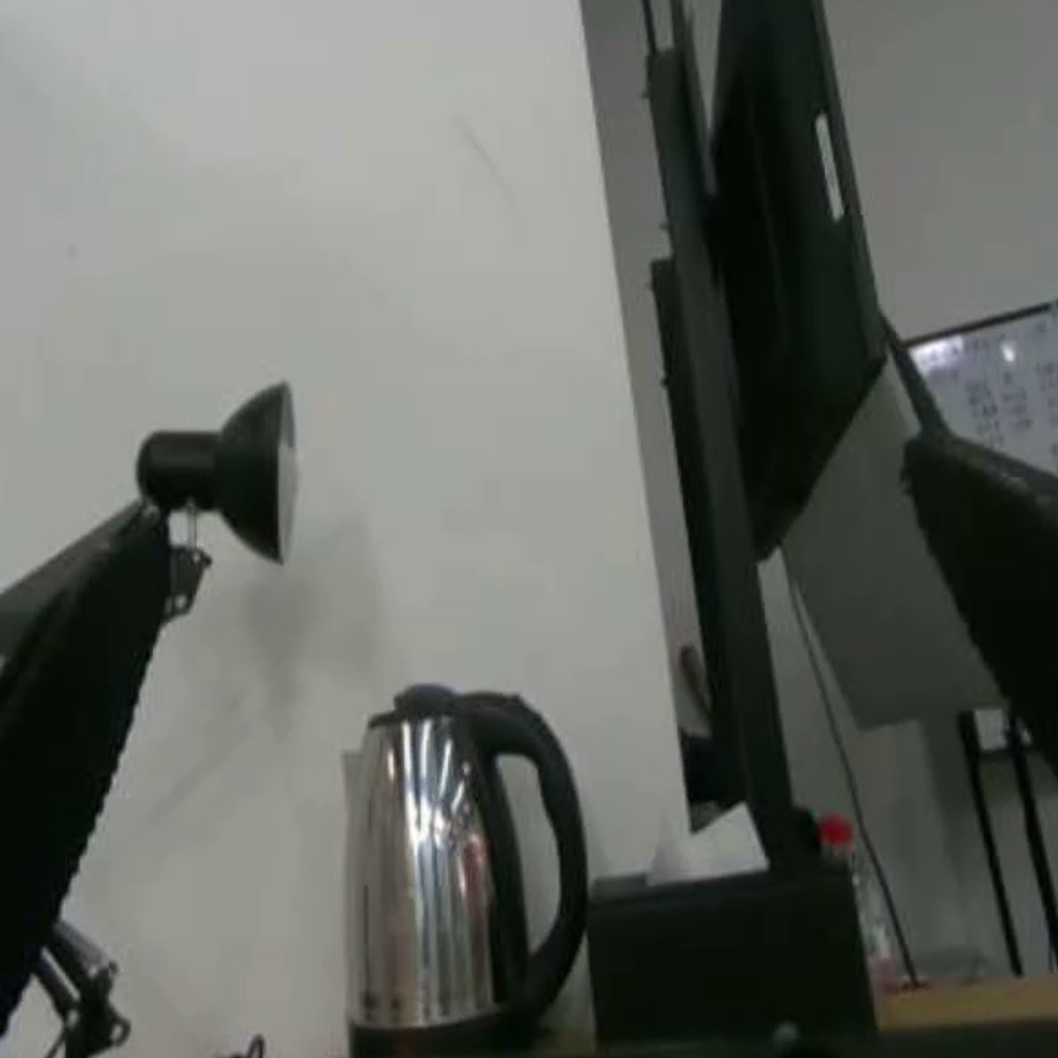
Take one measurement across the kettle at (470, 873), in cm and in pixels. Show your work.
Physical size ≈ 19.8 cm
Edges: (348, 873), (585, 873)
Apparent size = 585 − 348 = 237 px
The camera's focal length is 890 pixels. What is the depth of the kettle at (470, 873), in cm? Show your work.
Depth = focal length × physical size / apparent size = 890 × 19.8 / 237 = 74.4 cm
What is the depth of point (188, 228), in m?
1.009
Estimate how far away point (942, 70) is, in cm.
263.4
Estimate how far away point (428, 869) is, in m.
0.722
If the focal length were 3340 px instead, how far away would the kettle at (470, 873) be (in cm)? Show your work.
Depth = focal length × physical size / apparent size = 3340 × 19.8 / 237 = 279.0 cm
